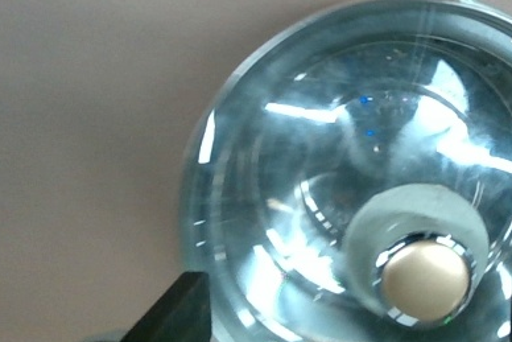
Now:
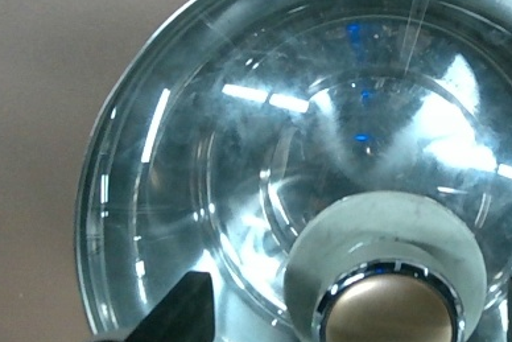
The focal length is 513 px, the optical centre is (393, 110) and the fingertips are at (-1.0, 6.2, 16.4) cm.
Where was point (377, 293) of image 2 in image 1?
[416, 255]
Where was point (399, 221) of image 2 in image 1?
[426, 204]
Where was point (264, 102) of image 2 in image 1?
[300, 116]
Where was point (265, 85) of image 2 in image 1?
[301, 103]
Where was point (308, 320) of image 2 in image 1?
[366, 278]
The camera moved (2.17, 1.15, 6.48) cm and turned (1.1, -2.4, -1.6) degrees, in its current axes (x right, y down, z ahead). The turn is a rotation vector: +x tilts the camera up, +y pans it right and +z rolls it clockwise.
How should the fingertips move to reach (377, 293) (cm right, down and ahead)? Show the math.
In image 1: (416, 255)
Lens distortion: small
With the camera's turn undone = (416, 255) rotated by (-1.1, 2.4, 1.6) degrees = (434, 267)
Parallax in x = 434 − 377 = 57 px
Pixels from centre = 434 − 393 = 41 px
Depth = (focal length × move right − pixels from centre × move ahead) / parallax = (513 × 2.17 − 41 × 6.48) / 57 = (1113.21 − 265.68) / 57 = 847.53 / 57 = 14.9 cm
Right of the camera = (x − centre x) × depth / focal length = (377 − 393) × 14.9 / 513 = -0.5 cm
Down from the camera = (y − centre y) × depth / focal length = (293 − 110) × 14.9 / 513 = 5.3 cm
Offset = (right, down, depth) − fingertips = (-0.5, 5.3, 14.9) − (-1.0, 6.2, 16.4) = (0.5, -0.9, -1.5) cm
Would closing now pinch that exact spot? maybe
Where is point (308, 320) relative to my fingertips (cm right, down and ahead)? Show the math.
In image 1: (366, 278)
Lens distortion: small
With the camera's turn undone = (366, 278) rotated by (-1.1, 2.4, 1.6) degrees = (383, 288)
Parallax in x = 383 − 308 = 75 px
Pixels from centre = 383 − 393 = -10 px
Depth = (focal length × move right − pixels from centre × move ahead) / parallax = (513 × 2.17 − (-10) × 6.48) / 75 = (1113.21 − (-64.8)) / 75 = 1178.01 / 75 = 15.7 cm
Right of the camera = (x − centre x) × depth / focal length = (308 − 393) × 15.7 / 513 = -2.6 cm
Down from the camera = (y − centre y) × depth / focal length = (320 − 110) × 15.7 / 513 = 6.4 cm
Offset = (right, down, depth) − fingertips = (-2.6, 6.4, 15.7) − (-1.0, 6.2, 16.4) = (-1.6, 0.2, -0.7) cm
Would closing now pinch that exact spot? yes
